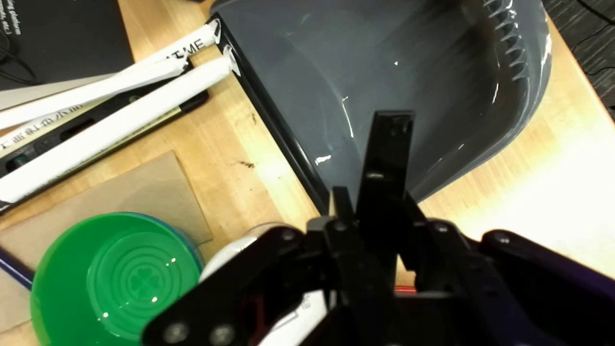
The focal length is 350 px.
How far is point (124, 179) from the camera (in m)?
0.30
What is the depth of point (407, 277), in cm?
29.9
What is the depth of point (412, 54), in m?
0.30
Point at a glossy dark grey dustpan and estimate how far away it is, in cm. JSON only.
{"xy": [342, 59], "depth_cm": 29.7}
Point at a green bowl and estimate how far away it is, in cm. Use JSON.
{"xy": [120, 265], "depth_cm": 28.5}
